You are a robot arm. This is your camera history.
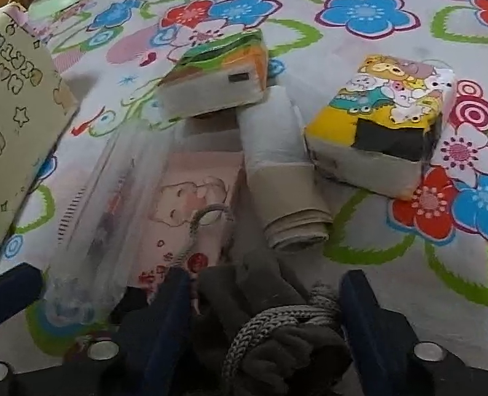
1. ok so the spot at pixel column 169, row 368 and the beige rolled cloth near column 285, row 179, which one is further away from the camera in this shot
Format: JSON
{"estimate": "beige rolled cloth near column 285, row 179"}
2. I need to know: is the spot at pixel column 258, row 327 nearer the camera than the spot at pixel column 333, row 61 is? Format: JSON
{"estimate": true}
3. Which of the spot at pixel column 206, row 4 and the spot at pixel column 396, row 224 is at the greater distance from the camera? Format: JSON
{"estimate": "spot at pixel column 206, row 4"}
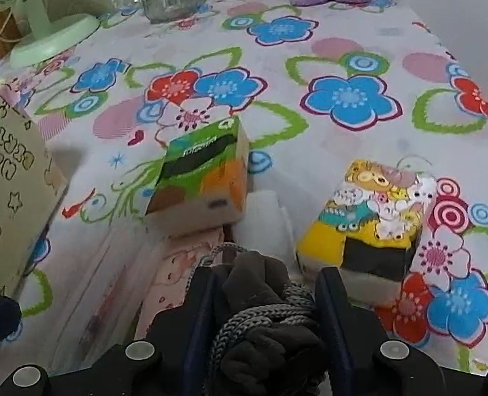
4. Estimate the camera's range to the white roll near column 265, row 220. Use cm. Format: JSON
{"estimate_cm": 20}
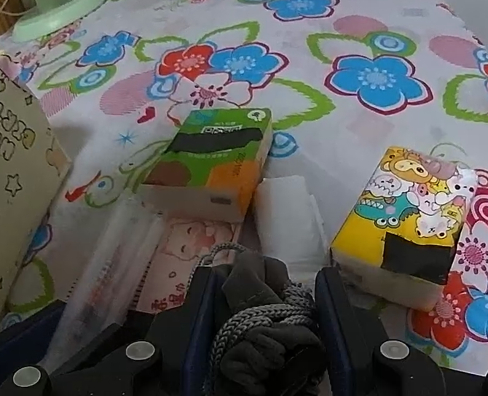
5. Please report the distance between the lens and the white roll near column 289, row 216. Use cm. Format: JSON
{"estimate_cm": 17}
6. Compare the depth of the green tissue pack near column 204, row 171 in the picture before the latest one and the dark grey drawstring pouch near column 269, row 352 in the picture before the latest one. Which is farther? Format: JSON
{"estimate": "green tissue pack"}
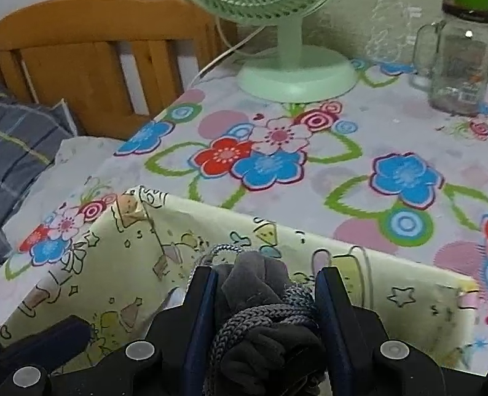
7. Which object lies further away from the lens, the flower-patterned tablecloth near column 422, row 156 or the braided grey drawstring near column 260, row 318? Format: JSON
{"estimate": "flower-patterned tablecloth"}
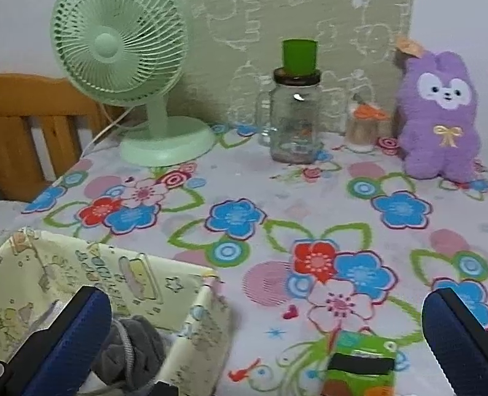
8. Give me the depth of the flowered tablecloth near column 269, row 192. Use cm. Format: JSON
{"estimate_cm": 52}
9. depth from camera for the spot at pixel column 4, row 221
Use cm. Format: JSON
{"estimate_cm": 62}
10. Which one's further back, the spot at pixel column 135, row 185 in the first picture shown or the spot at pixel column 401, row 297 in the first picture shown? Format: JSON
{"estimate": "spot at pixel column 135, row 185 in the first picture shown"}
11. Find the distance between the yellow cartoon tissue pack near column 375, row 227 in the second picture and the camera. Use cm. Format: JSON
{"estimate_cm": 17}
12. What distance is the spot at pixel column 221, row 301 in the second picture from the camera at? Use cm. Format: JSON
{"estimate_cm": 11}
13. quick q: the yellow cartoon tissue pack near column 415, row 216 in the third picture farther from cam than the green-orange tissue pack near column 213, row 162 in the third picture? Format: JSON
{"estimate": false}
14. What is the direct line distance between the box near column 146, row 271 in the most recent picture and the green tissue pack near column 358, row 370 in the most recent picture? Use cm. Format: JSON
{"estimate_cm": 18}
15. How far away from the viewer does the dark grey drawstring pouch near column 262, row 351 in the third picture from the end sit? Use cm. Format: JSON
{"estimate_cm": 9}
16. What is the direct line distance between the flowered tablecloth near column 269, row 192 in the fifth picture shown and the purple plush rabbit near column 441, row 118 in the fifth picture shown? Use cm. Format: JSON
{"estimate_cm": 28}
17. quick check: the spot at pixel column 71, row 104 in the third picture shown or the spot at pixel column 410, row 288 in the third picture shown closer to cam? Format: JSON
{"estimate": "spot at pixel column 410, row 288 in the third picture shown"}
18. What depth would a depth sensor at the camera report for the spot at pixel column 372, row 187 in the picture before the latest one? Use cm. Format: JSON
{"estimate_cm": 34}
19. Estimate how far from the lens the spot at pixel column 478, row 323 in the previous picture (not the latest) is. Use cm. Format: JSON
{"estimate_cm": 22}
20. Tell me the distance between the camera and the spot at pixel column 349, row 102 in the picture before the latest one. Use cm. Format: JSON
{"estimate_cm": 46}
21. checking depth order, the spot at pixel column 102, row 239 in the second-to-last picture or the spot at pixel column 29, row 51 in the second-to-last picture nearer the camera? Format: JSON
{"estimate": "spot at pixel column 102, row 239 in the second-to-last picture"}
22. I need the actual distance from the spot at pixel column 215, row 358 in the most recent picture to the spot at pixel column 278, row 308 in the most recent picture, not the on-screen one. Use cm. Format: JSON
{"estimate_cm": 10}
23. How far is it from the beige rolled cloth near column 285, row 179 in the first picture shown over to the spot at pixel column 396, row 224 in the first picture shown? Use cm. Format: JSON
{"estimate_cm": 5}
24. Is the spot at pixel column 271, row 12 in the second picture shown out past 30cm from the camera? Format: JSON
{"estimate": true}
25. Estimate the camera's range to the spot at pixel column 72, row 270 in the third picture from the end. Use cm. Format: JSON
{"estimate_cm": 19}
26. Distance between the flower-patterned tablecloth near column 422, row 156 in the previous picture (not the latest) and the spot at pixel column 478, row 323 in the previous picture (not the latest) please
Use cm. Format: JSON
{"estimate_cm": 20}
